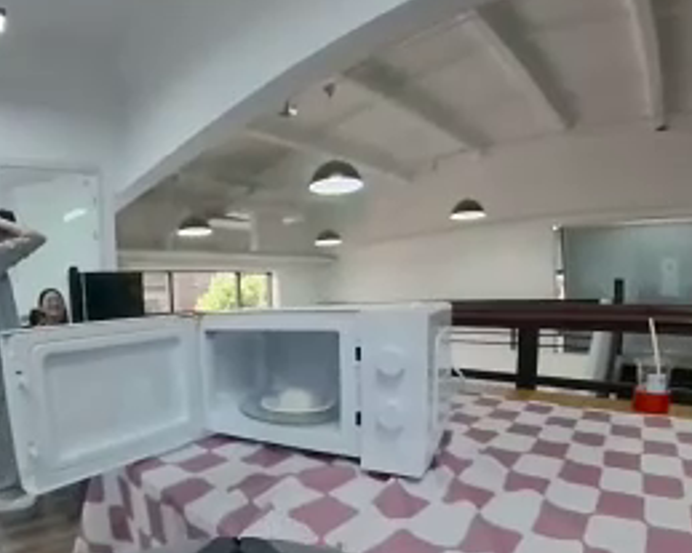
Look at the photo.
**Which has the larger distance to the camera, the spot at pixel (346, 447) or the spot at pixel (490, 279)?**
The spot at pixel (490, 279)

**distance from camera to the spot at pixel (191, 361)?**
Approximately 0.72 m

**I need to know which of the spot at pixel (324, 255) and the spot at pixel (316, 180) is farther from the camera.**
The spot at pixel (324, 255)

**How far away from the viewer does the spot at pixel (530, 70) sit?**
Approximately 4.56 m

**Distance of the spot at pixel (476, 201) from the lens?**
Approximately 6.03 m

